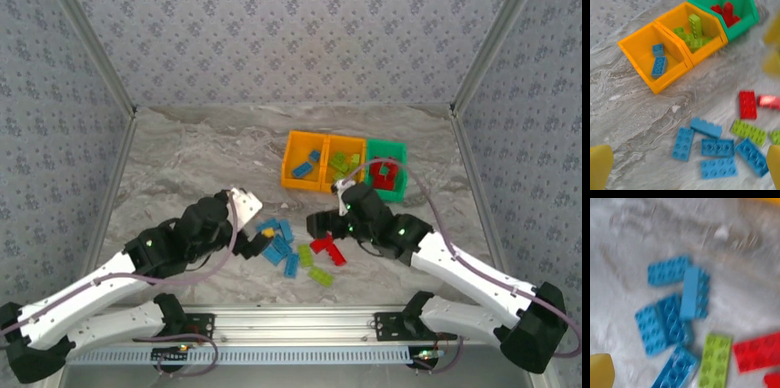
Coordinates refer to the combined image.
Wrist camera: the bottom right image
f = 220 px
Input: Say the depth of the lime brick @ <715, 363>. Tell me briefly.
Output: It's 0.250 m away.
Input: For this image, determine the depth of the red brick @ <766, 351>. Tell me briefly.
Output: Looks like 0.219 m.
Input: Need depth of the spot at pixel <733, 198> from the camera. Tell me briefly.
Output: The camera is 0.296 m from the spot at pixel <733, 198>.
Input: As seen in the photo, which lies farther from the camera: the spot at pixel <773, 274> or the spot at pixel <652, 260>? Tell me briefly.
Output: Farther: the spot at pixel <652, 260>
